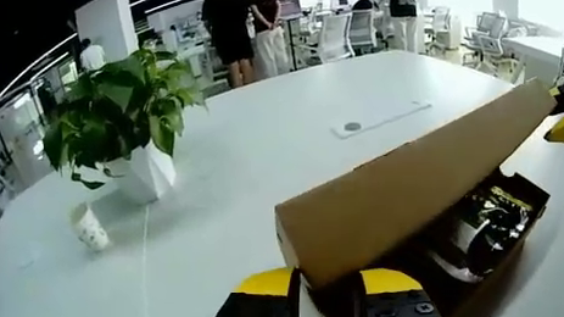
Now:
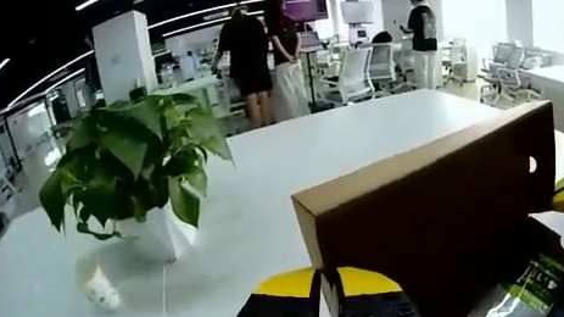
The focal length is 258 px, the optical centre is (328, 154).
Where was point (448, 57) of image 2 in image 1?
[431, 25]
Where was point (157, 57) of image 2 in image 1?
[140, 34]
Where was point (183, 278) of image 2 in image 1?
[163, 213]
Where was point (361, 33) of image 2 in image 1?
[342, 0]
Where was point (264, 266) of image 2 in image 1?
[232, 195]
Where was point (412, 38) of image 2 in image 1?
[389, 5]
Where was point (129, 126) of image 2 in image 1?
[118, 76]
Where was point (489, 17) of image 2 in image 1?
out of view
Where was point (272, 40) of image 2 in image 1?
[251, 9]
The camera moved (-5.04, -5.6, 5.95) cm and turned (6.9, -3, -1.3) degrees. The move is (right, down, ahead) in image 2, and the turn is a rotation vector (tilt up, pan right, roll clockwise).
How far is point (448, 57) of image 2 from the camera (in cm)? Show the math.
In image 1: (431, 25)
Lens distortion: too large to triangulate
Depth by eye ≈ 420.7 cm
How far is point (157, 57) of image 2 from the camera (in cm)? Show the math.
In image 1: (140, 34)
Lens distortion: too large to triangulate
Depth by eye ≈ 503.1 cm
